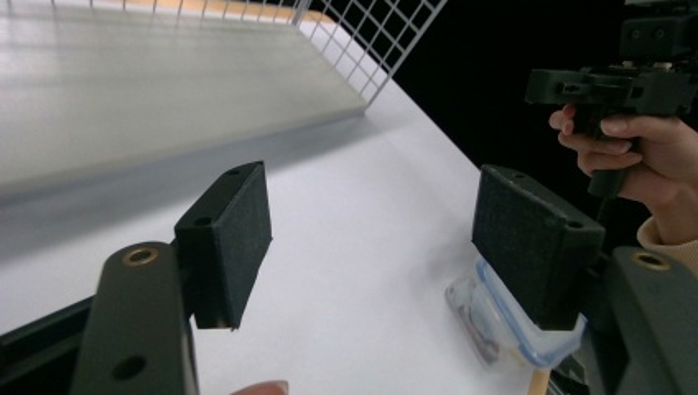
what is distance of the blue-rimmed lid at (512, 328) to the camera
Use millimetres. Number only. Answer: 266
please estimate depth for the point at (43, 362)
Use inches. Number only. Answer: 2.2
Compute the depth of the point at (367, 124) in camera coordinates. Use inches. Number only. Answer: 17.3
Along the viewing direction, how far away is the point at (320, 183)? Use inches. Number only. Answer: 12.9
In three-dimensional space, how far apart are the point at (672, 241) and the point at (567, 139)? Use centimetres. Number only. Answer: 15.4
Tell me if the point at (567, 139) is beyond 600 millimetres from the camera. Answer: nope
